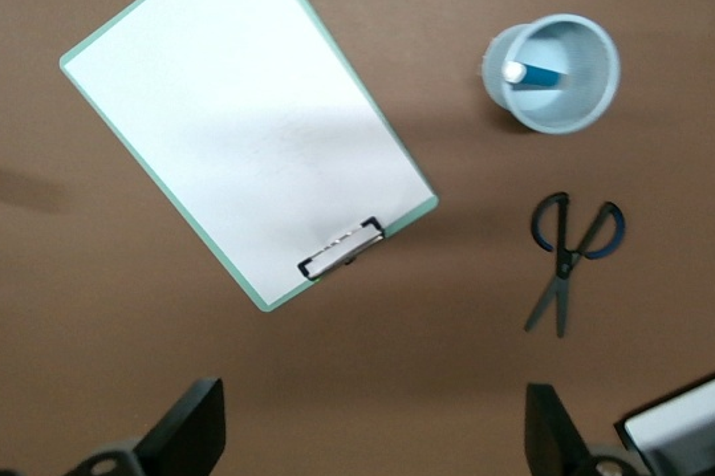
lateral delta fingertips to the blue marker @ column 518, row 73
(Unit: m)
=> 0.090 right
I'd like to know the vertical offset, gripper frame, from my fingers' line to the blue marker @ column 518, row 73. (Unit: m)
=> 0.133 up
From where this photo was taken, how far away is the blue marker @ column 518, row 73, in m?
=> 0.375
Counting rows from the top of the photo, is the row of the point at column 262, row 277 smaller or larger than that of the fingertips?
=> smaller
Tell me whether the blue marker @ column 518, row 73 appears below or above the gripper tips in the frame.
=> above
